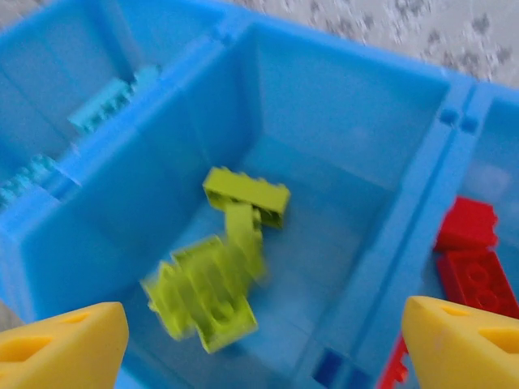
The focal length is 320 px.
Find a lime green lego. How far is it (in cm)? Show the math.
Position in the image: (225, 186)
Endpoints: (203, 184), (285, 208)
Apparent span = √((285 − 203)² + (208 − 184)²) = 85 px
Actual span ≈ 6.6 cm
Distance = focal length × actual span / apparent span = 320 × 6.6 / 85 = 24.8 cm
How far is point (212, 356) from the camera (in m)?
0.210
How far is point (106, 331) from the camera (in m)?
0.083
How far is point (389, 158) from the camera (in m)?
0.238
